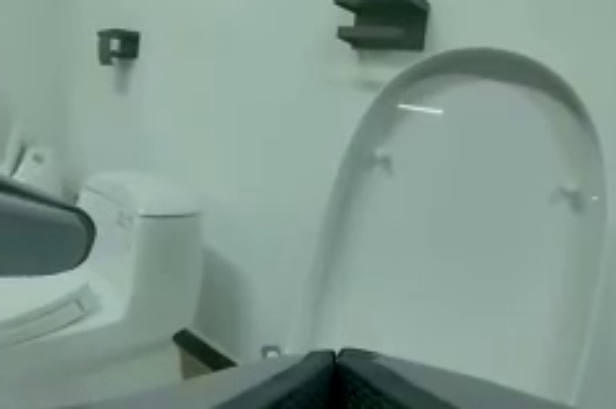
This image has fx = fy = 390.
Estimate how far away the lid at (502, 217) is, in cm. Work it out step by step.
True span ≈ 36.1 cm
Edge pixels: (333, 184), (603, 238)
Span in the image = √((603 - 333)² + (238 - 184)²) = 275 px
Distance = focal length · true span / span in the image = 390 · 36.1 / 275 = 51.2 cm
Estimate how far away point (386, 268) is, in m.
0.550
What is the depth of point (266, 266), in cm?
103.2
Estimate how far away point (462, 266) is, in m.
0.501
